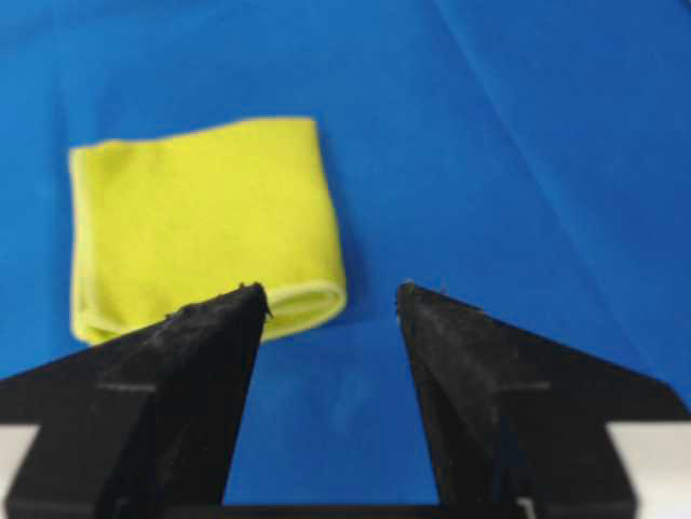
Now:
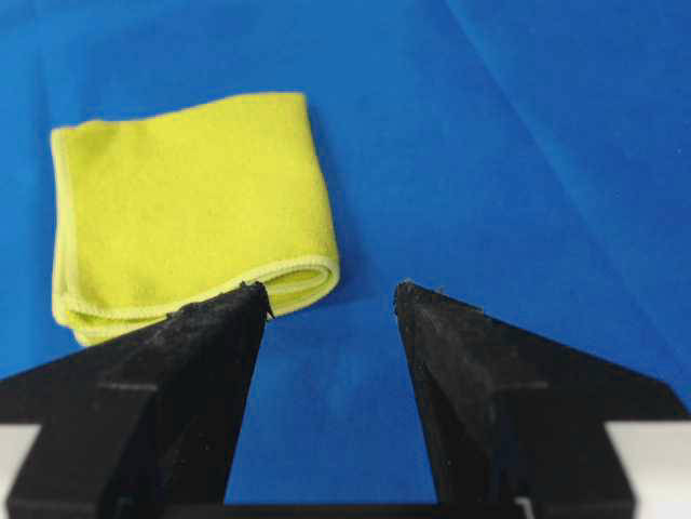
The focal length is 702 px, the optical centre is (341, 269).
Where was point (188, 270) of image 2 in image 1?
[201, 289]
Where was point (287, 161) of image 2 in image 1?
[297, 186]
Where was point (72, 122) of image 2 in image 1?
[91, 142]
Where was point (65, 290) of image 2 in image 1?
[84, 306]
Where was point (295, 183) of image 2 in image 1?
[304, 207]
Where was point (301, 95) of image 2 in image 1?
[311, 121]
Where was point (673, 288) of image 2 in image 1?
[659, 317]
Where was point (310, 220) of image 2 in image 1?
[318, 243]
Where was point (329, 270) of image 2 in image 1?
[337, 295]
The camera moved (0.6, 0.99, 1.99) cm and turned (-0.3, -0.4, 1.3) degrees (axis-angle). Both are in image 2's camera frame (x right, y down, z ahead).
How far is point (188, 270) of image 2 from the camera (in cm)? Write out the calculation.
Match in image 1: (201, 289)
Lens distortion: small
With the camera's turn undone = (201, 289) rotated by (0.3, 0.4, -1.3) degrees = (207, 288)
Disparity in x = 207 − 188 = 19 px
Pixels from centre = 207 − 341 = -134 px
Depth = (focal length × move right − pixels from centre × move ahead) ÷ disparity = (702 × 0.6 − (-134) × 1.99) ÷ 19 = (421.2 − (-266.66)) ÷ 19 = 687.86 ÷ 19 = 36.2 cm
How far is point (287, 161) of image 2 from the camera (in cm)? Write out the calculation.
Match in image 1: (297, 186)
Lens distortion: small
With the camera's turn undone = (297, 186) rotated by (0.3, 0.4, -1.3) degrees = (300, 183)
Disparity in y = 183 − 161 = 22 px
Pixels from centre = 183 − 269 = -86 px
Depth = (focal length × move down − pixels from centre × move ahead) ÷ disparity = (702 × 0.99 − (-86) × 1.99) ÷ 22 = (694.98 − (-171.14)) ÷ 22 = 866.12 ÷ 22 = 39.4 cm
